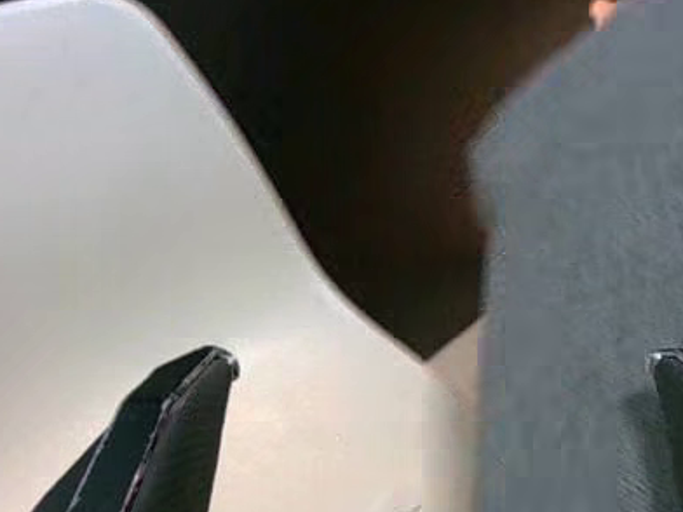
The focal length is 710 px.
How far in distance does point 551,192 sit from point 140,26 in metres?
0.471

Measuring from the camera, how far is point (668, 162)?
149mm

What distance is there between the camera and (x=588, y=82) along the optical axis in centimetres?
20.8

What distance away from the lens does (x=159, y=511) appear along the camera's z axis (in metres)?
0.082

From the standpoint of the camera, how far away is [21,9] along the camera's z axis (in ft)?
1.786

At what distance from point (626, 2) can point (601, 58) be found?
2.4cm

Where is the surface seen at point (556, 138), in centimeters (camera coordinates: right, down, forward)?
(6.4, -3.5, 20.8)

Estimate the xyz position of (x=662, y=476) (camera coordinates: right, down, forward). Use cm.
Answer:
(5.2, 3.6, 11.0)

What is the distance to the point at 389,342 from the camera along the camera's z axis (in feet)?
2.221

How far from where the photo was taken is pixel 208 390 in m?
0.103

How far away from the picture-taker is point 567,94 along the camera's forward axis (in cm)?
21.7

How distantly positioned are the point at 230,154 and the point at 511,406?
53.1 centimetres

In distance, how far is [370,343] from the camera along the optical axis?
26.57 inches

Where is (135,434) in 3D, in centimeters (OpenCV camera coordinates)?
(-2.4, 2.1, 8.5)

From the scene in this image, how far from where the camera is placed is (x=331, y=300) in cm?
70.0
